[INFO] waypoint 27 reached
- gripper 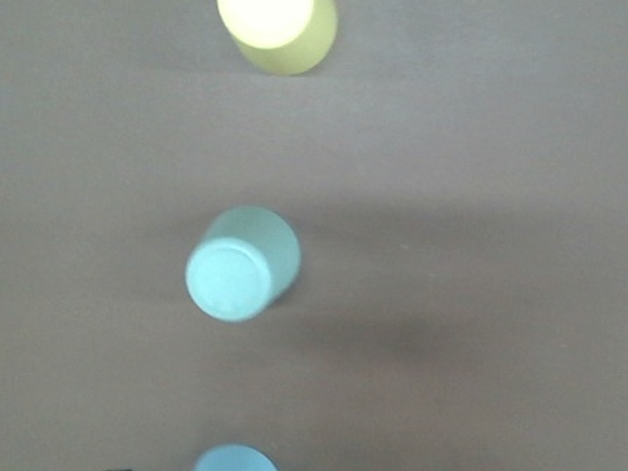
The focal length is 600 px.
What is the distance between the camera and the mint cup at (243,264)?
Its depth is about 385 mm.
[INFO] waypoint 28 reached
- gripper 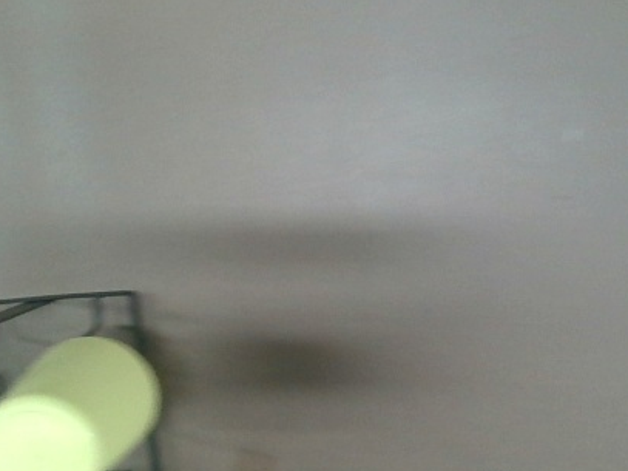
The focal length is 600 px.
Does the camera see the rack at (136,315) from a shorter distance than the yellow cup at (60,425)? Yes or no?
No.
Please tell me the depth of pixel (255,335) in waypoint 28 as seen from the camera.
That's 428 mm.
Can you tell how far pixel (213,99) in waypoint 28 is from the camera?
That's 415 mm.
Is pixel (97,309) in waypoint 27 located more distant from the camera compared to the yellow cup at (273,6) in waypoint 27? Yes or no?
Yes.
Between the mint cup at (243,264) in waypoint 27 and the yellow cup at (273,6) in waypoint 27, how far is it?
Close to 156 mm.
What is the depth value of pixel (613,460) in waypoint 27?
Estimated at 479 mm.
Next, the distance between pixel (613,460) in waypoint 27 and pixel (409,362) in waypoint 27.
My estimate is 198 mm.
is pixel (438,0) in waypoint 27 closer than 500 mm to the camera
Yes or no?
Yes.
